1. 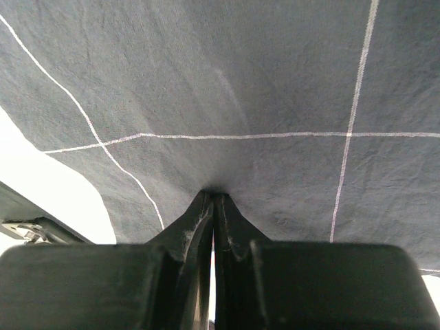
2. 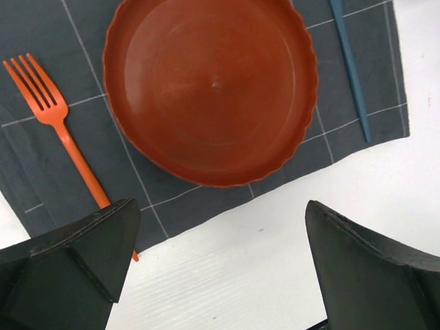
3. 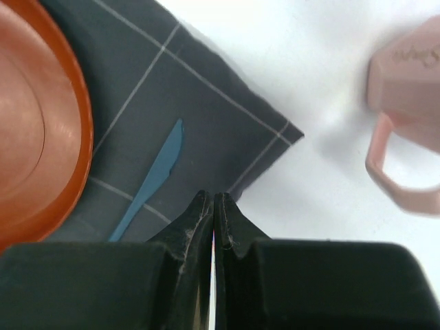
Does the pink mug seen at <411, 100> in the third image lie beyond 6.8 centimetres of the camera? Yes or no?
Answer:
Yes.
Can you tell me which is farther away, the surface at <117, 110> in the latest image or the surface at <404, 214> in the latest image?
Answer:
The surface at <404, 214> in the latest image.
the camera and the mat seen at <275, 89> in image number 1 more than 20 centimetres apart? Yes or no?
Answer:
No.
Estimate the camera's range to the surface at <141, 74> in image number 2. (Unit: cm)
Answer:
22.7 centimetres.
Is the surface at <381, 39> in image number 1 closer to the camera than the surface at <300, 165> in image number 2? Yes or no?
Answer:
Yes.
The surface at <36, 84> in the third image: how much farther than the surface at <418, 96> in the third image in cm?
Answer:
2.1 centimetres.
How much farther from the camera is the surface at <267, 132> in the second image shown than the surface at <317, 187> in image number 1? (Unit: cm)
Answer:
14.5 centimetres.
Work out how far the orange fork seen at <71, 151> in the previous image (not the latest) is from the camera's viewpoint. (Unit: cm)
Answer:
22.1 centimetres.
